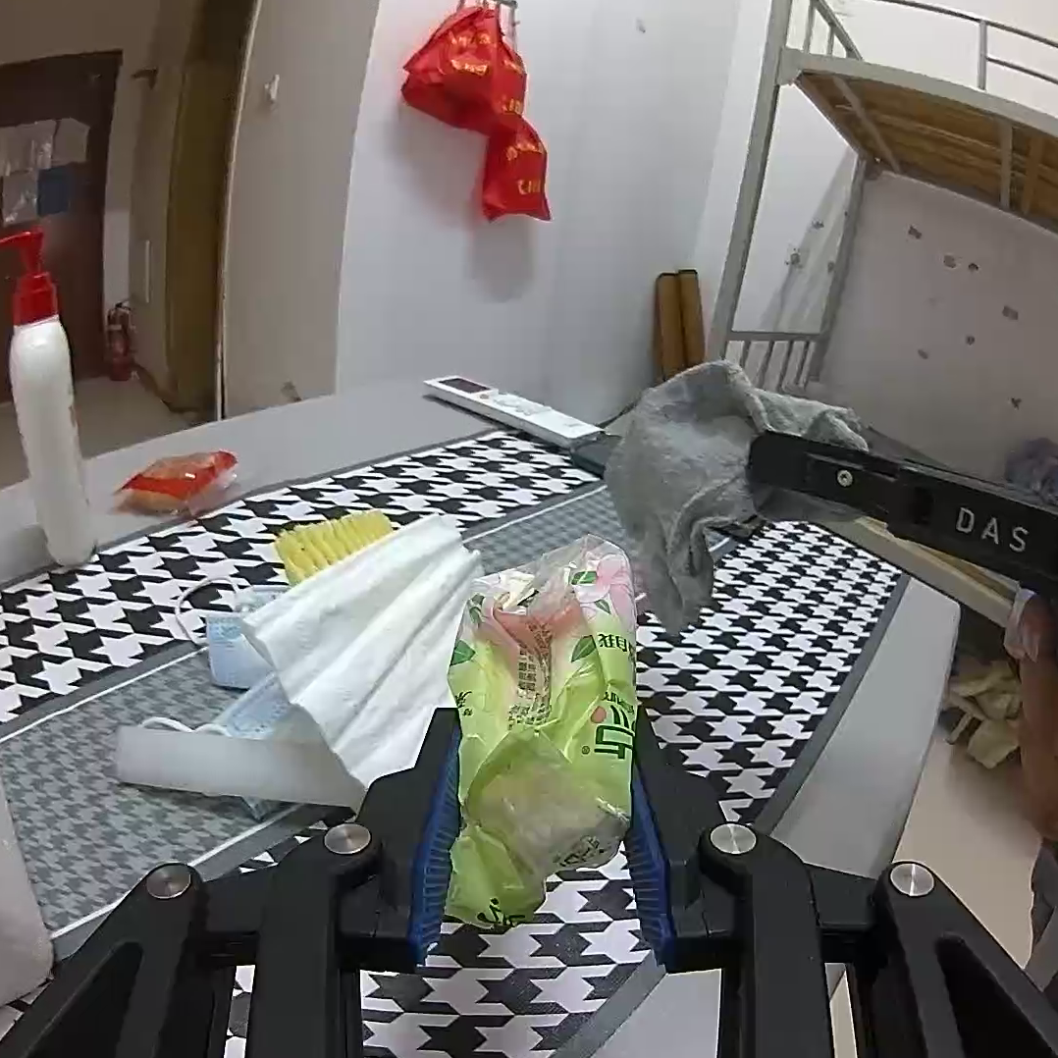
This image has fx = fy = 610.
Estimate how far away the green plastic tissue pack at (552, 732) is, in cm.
11.1
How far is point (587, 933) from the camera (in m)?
0.177
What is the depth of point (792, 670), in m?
0.313
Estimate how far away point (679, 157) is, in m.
1.847
